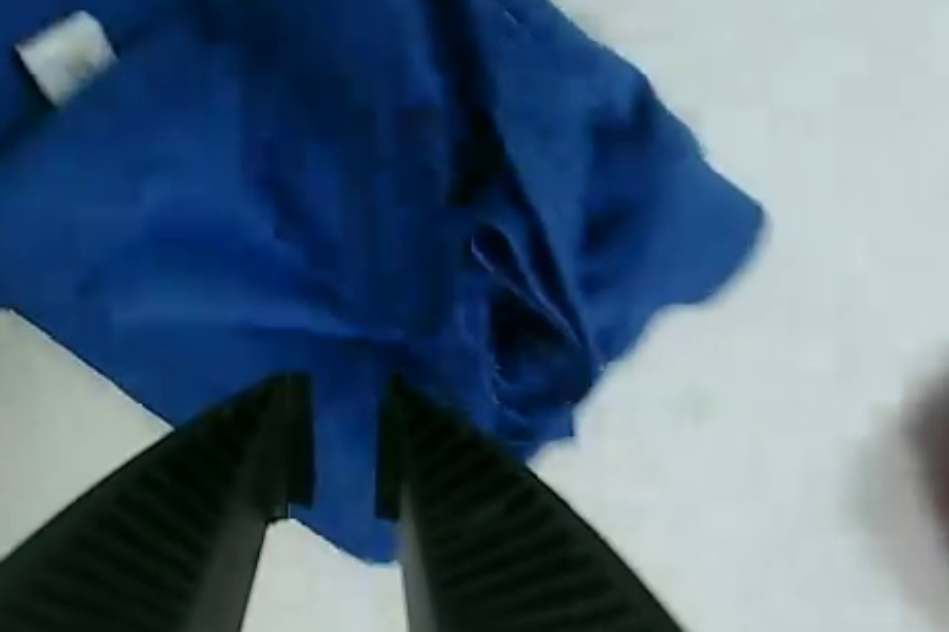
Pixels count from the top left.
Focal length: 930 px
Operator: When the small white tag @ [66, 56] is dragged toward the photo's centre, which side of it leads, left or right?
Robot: right
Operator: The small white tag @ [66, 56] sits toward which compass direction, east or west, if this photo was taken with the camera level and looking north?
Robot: west
